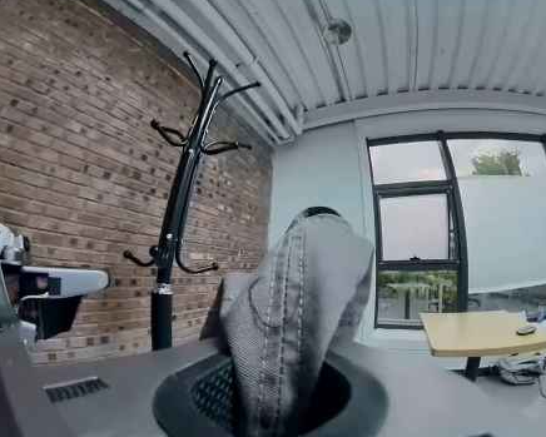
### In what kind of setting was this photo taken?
An indoor room

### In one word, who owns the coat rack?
Unknown

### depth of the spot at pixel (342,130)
2.06 meters

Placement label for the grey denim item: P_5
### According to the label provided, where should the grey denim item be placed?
P_5

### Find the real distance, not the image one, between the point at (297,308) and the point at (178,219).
0.44 meters

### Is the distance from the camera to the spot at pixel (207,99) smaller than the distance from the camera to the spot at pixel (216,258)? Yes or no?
yes

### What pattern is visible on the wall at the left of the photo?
Brickwork

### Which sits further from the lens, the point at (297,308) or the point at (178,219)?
the point at (178,219)

